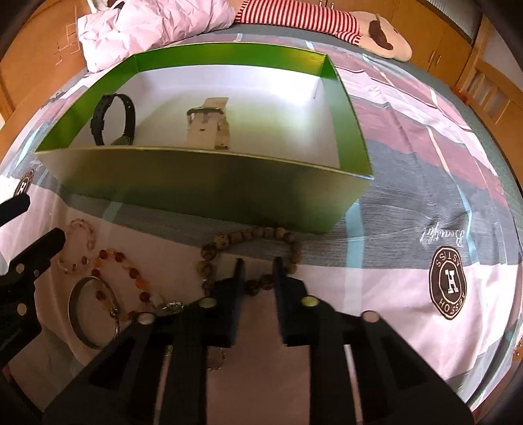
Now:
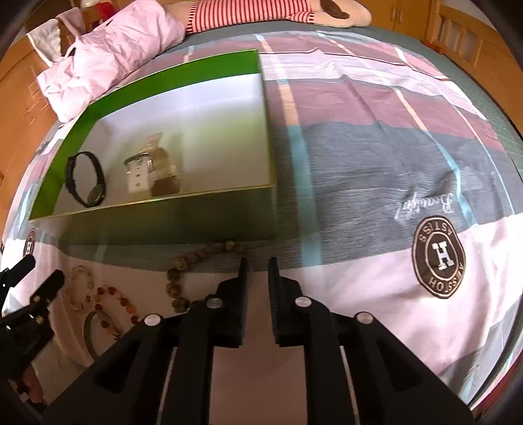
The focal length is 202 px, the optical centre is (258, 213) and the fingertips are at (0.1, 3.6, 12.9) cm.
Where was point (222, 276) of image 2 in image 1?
[267, 263]
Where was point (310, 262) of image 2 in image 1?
[353, 264]
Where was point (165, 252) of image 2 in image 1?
[201, 225]
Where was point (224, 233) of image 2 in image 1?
[273, 218]
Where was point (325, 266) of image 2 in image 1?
[364, 270]
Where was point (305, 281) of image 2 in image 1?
[346, 282]
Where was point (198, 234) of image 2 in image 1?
[244, 212]
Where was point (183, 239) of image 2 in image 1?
[224, 215]
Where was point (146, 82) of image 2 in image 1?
[198, 49]
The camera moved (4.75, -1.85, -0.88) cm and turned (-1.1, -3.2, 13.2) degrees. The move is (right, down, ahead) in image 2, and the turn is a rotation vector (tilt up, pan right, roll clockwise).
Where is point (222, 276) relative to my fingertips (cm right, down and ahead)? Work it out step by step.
In image 1: (267, 263)
Lens distortion: small
With the camera's turn undone = (267, 263) rotated by (1.1, 3.2, -13.2) degrees = (289, 255)
Disparity in x = 289 − 222 = 67 px
Pixels from centre = 289 − 258 = 31 px
Depth = (focal length × move right − pixels from centre × move ahead) / disparity = (202 × 4.75 − 31 × (-0.88)) / 67 = (959.5 − (-27.28)) / 67 = 986.78 / 67 = 14.7 cm
Right of the camera ≈ -2.7 cm
Down from the camera ≈ 4.9 cm
From the fingertips = (right, down, depth) − fingertips = (-2.7, 4.9, 14.7) − (0.1, 3.6, 12.9) = (-2.8, 1.3, 1.8) cm
Would the fingertips close on that exact spot? maybe
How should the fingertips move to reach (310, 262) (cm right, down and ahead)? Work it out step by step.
In image 1: (353, 264)
Lens distortion: too large to triangulate
Depth by eye ≈ 14.1 cm
Right of the camera ≈ 3.8 cm
Down from the camera ≈ 3.6 cm
From the fingertips = (right, down, depth) − fingertips = (3.8, 3.6, 14.1) − (0.1, 3.6, 12.9) = (3.7, 0.0, 1.2) cm
Would the fingertips close on that exact spot? maybe
